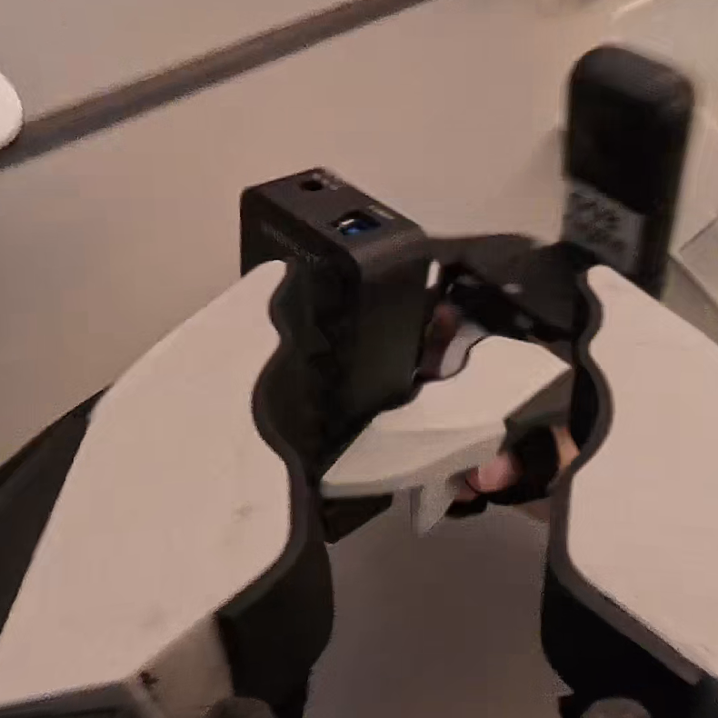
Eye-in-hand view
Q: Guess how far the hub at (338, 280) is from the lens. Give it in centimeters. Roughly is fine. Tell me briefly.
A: The hub at (338, 280) appears at a camera distance of 18 cm.
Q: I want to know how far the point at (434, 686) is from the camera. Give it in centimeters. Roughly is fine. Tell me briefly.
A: The z-distance from the camera to the point at (434, 686) is 35 cm.
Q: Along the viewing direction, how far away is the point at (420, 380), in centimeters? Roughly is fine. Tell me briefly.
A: The depth of the point at (420, 380) is 27 cm.
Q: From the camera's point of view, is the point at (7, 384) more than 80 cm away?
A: no
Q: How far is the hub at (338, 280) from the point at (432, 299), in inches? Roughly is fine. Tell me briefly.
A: Straight-line distance, the hub at (338, 280) to the point at (432, 299): 4 in.
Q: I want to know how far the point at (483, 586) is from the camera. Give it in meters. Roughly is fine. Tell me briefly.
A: From where the picture was taken, the point at (483, 586) is about 0.38 m away.
